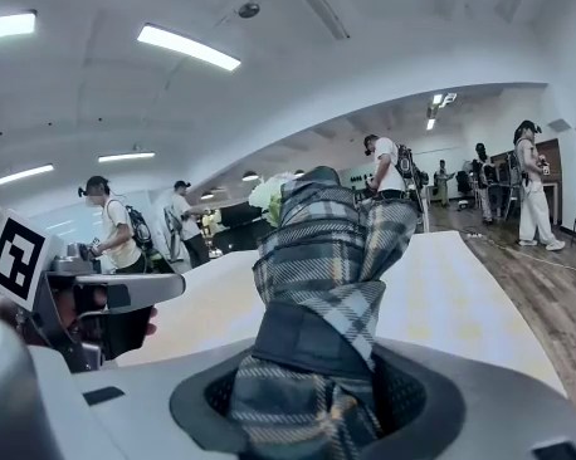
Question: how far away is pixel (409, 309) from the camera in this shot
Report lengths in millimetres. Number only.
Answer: 270

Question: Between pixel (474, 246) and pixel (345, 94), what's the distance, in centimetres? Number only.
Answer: 299.8

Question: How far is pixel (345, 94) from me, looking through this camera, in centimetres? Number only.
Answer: 254.9

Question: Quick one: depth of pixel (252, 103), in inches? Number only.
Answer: 138.0

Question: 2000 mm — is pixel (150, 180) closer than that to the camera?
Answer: No

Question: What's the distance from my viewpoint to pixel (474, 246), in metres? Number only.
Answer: 1.914

